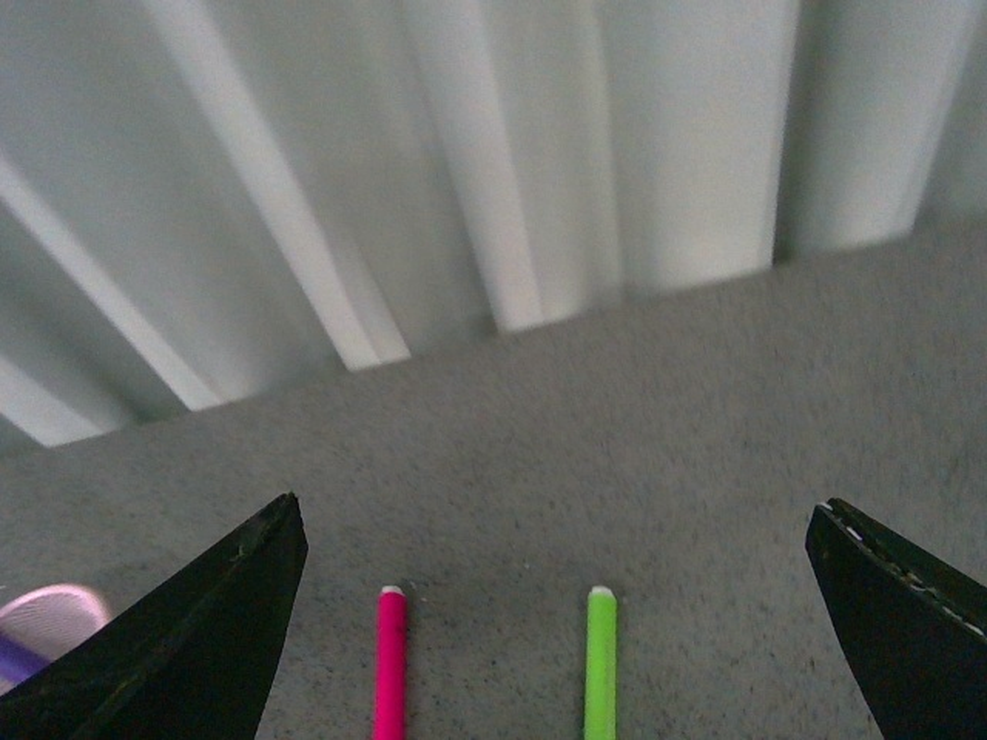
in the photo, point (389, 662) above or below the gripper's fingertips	below
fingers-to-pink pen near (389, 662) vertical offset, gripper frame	down by 23.5 cm
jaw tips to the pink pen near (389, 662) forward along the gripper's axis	13.7 cm
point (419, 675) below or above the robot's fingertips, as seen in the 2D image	below
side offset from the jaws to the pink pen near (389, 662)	left by 6.6 cm
